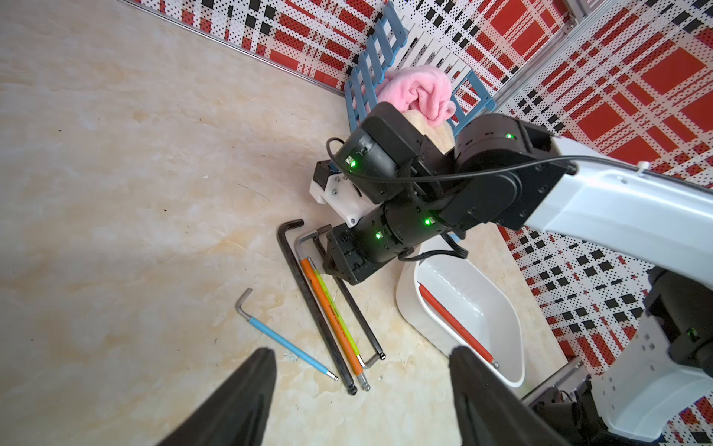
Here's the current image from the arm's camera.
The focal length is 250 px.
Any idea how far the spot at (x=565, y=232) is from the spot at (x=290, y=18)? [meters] 0.615 meters
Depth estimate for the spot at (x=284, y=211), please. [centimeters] 38.8 centimeters
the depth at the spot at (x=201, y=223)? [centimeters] 31.0 centimeters
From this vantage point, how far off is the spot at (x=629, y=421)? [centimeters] 31.8 centimeters
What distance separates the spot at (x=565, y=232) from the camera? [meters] 0.196 meters
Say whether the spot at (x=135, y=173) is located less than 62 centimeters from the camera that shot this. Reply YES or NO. YES
